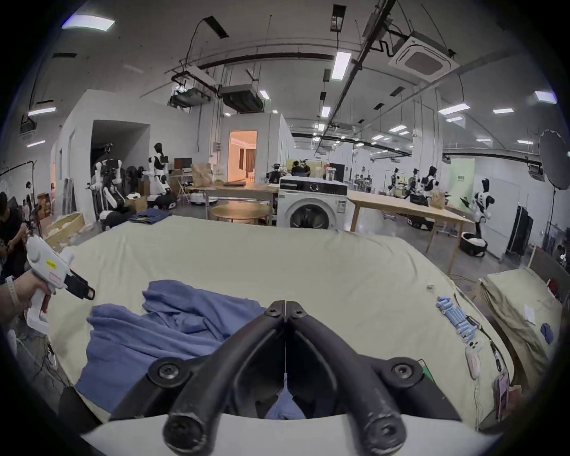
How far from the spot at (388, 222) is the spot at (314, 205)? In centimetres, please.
321.9 centimeters
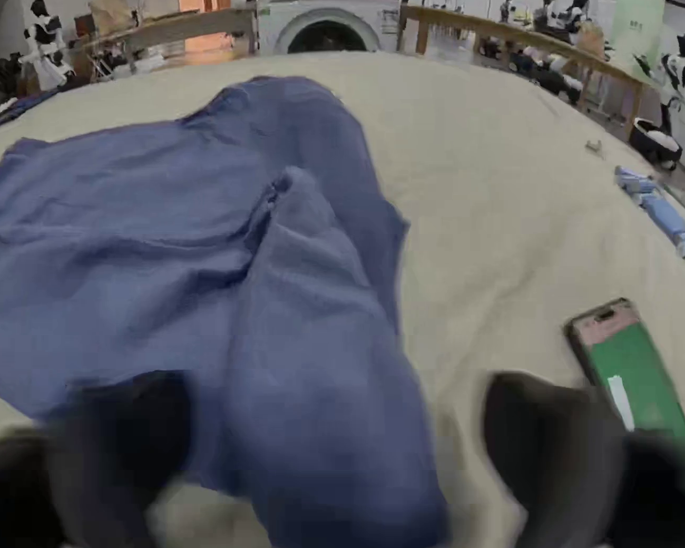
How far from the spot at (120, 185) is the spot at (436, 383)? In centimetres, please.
29.0 centimeters
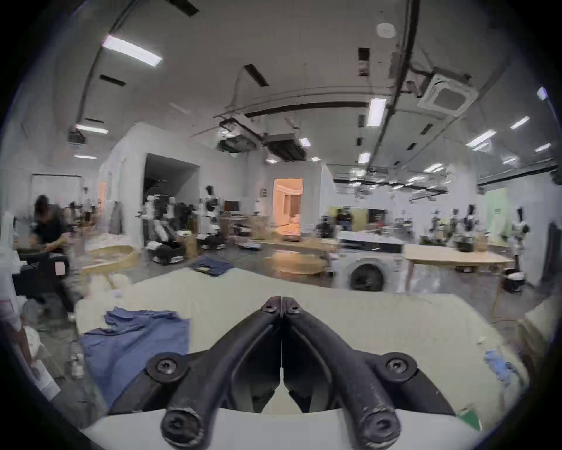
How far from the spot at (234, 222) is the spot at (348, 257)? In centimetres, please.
391.4 centimeters
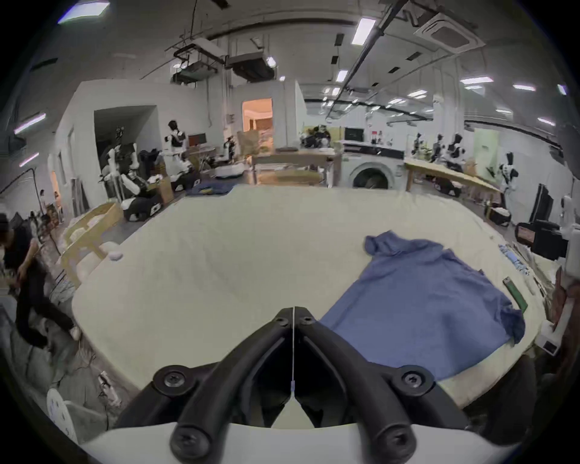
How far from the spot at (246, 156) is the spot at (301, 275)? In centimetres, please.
140.5 centimeters
